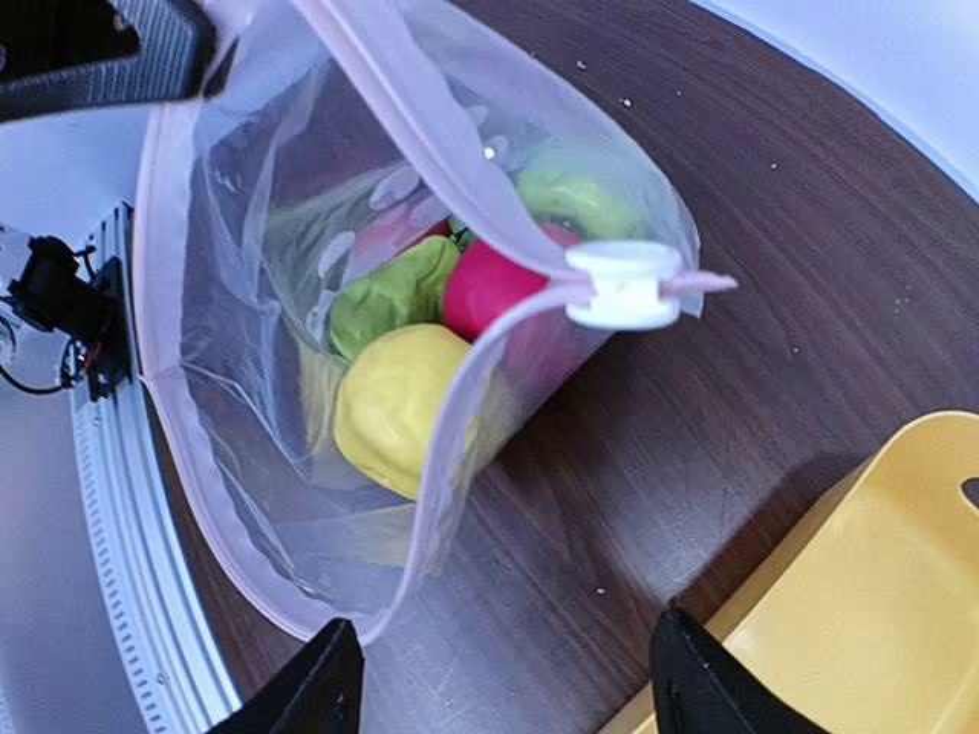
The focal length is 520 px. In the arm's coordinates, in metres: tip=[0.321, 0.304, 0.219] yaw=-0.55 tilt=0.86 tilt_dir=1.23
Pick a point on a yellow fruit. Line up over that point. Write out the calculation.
Yellow fruit: pixel (395, 386)
Going straight down, the gripper lands at: (593, 600)
Gap right in the image ≈ -0.060 m
Gap up in the image ≈ 0.088 m
Image right, in the arm's axes = (cos(yaw), sin(yaw)) = (cos(-0.55), sin(-0.55)) = (0.853, -0.523)
Image up, in the arm's axes = (-sin(yaw), cos(yaw)) = (0.523, 0.853)
Move = gap right × image right + gap up × image up = -0.060 × (0.853, -0.523) + 0.088 × (0.523, 0.853) = (-0.005, 0.106) m
Target = tip + move = (0.321, 0.304) + (-0.005, 0.106) = (0.316, 0.410) m
Length of the move = √((-0.005)² + 0.106²) = 0.106 m
Lined up to begin with (within 0.02 m)? 0.106 ≥ 0.02, so no
